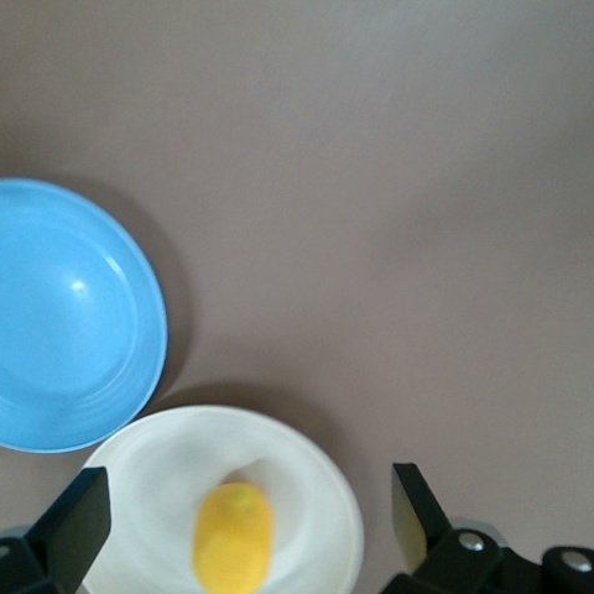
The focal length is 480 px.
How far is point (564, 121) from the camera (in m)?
0.302
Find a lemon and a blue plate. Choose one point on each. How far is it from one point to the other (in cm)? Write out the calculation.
Lemon: pixel (232, 556), depth: about 32.1 cm
Blue plate: pixel (27, 314), depth: about 34.4 cm
Offset across the image: about 22.1 cm
Depth offset = 34.4 - 32.1 = 2.3 cm
Straight-line distance = sqrt(offset across the image^2 + depth offset^2) = sqrt(22.1^2 + 2.3^2) = 22.2 cm
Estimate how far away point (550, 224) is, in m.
0.317
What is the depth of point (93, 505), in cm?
13.7
